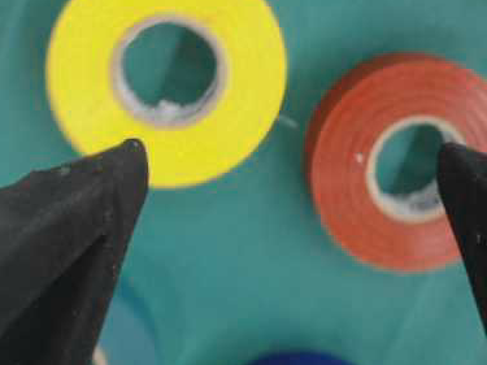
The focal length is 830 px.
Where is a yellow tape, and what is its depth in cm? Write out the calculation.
Location: (194, 143)
Edges: (61, 16), (275, 117)
Size in the image = sqrt((275 - 61)^2 + (117 - 16)^2) = 237 px
Actual size ≈ 7.5 cm
Distance from the camera = focal length * actual size / size in the image = 830 * 7.5 / 237 = 26.3 cm
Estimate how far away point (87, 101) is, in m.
0.262
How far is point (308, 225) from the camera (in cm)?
30.2
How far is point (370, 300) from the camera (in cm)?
31.2
